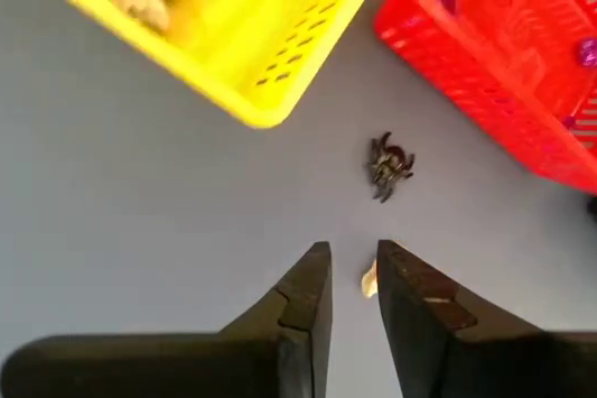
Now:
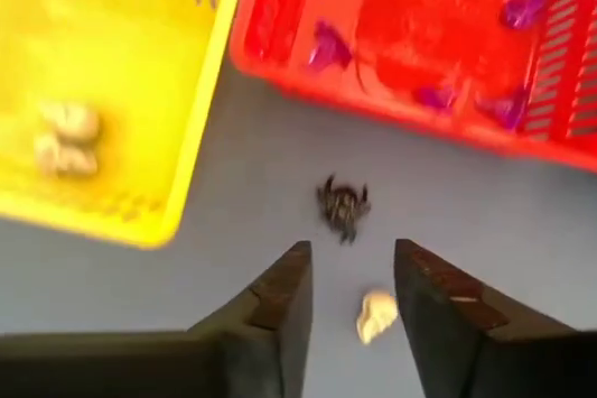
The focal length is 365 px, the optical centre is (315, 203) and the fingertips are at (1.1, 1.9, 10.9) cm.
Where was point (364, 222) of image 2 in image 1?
[401, 186]
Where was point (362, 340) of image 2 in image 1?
[360, 295]
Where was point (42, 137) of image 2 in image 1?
out of view
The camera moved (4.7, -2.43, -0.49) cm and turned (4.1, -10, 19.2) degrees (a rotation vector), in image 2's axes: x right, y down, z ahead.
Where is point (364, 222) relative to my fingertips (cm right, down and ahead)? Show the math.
In image 1: (401, 186)
Lens distortion: small
Without the rotation = (401, 186) rotated by (-4.1, 10, -19.2) degrees = (463, 172)
Shift in x = 463 − 364 = 99 px
Pixels from centre = 463 − 315 = 148 px
Depth = (focal length × move right − pixels from centre × move ahead) ÷ shift = (365 × 4.7 − 148 × (-0.49)) ÷ 99 = (1715.5 − (-72.52)) ÷ 99 = 1788.02 ÷ 99 = 18.1 cm
Right of the camera = (x − centre x) × depth ÷ focal length = (364 − 315) × 18.1 ÷ 365 = 2.4 cm
Down from the camera = (y − centre y) × depth ÷ focal length = (222 − 203) × 18.1 ÷ 365 = 0.9 cm
Offset = (right, down, depth) − fingertips = (2.4, 0.9, 18.1) − (1.1, 1.9, 10.9) = (1.3, -1.0, 7.2) cm
Between the fingers? no
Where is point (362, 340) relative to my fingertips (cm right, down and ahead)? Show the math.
In image 1: (360, 295)
Lens distortion: small
Without the rotation = (360, 295) rotated by (-4.1, 10, -19.2) degrees = (462, 295)
Shift in x = 462 − 362 = 100 px
Pixels from centre = 462 − 315 = 147 px
Depth = (focal length × move right − pixels from centre × move ahead) ÷ shift = (365 × 4.7 − 147 × (-0.49)) ÷ 100 = (1715.5 − (-72.03)) ÷ 100 = 1787.53 ÷ 100 = 17.9 cm
Right of the camera = (x − centre x) × depth ÷ focal length = (362 − 315) × 17.9 ÷ 365 = 2.3 cm
Down from the camera = (y − centre y) × depth ÷ focal length = (340 − 203) × 17.9 ÷ 365 = 6.7 cm
Offset = (right, down, depth) − fingertips = (2.3, 6.7, 17.9) − (1.1, 1.9, 10.9) = (1.2, 4.8, 7.0) cm
Between the fingers? no
